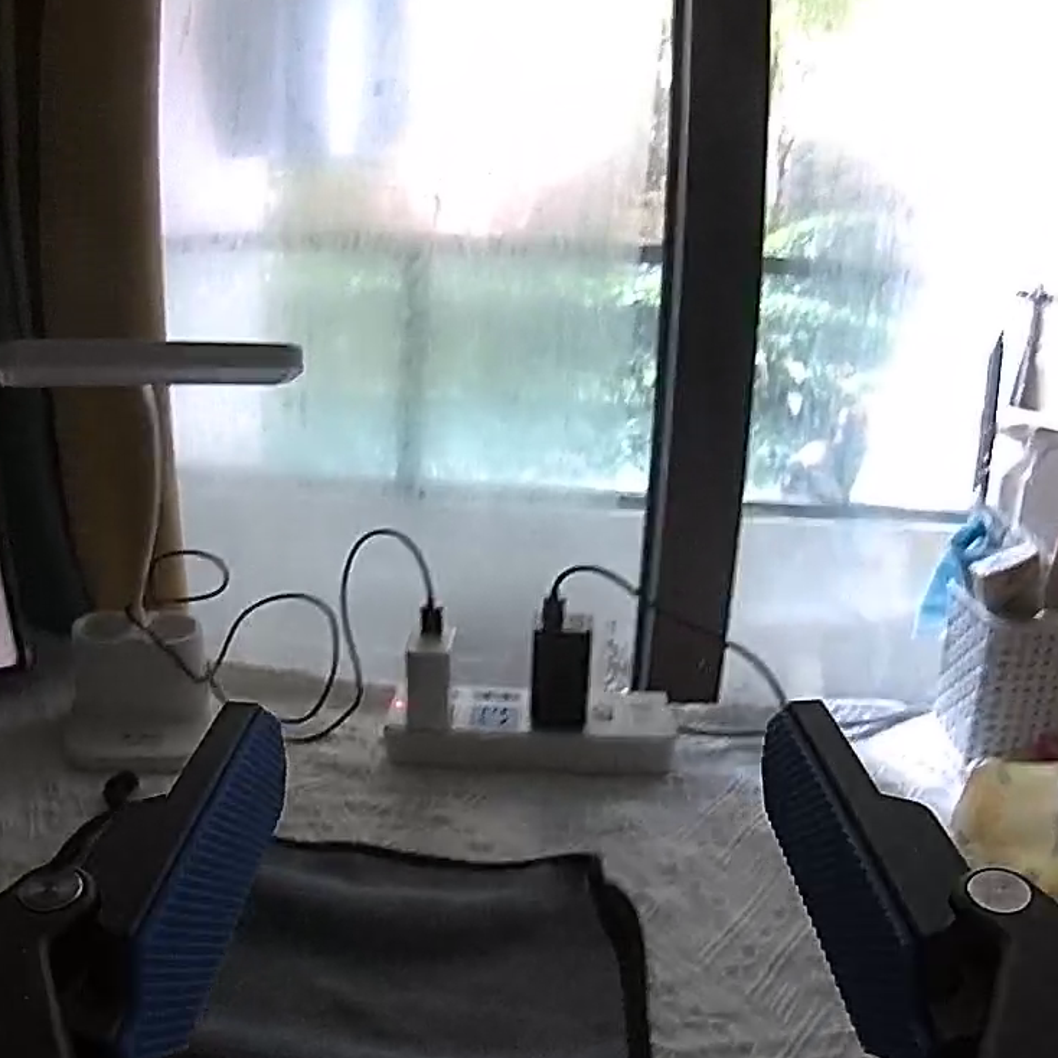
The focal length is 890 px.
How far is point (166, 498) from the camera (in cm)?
62.8
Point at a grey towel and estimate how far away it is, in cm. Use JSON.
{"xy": [394, 995], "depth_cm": 33.8}
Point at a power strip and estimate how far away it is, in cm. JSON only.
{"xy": [626, 734], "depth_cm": 55.9}
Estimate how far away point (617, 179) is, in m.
0.702
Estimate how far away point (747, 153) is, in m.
0.651
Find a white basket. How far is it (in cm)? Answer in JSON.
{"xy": [1019, 682], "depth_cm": 50.5}
